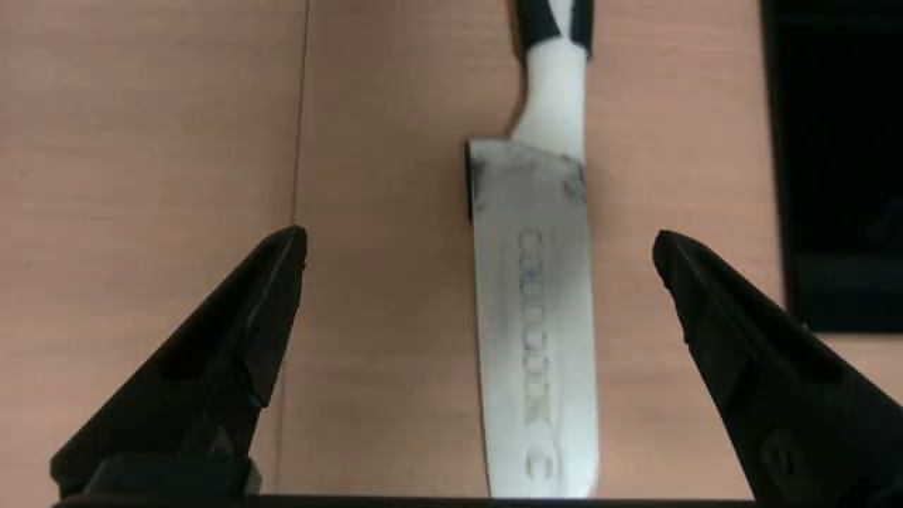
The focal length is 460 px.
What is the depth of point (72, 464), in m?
0.061
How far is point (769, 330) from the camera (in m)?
0.088
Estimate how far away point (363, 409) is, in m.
0.169
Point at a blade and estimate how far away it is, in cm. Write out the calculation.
Pixel: (531, 227)
Edges: (479, 320), (591, 314)
Apparent size = sqrt((591 - 479)^2 + (320 - 314)^2) = 112 px
True size ≈ 4.4 cm
Depth = focal length * true size / apparent size = 460 * 4.4 / 112 = 18.1 cm
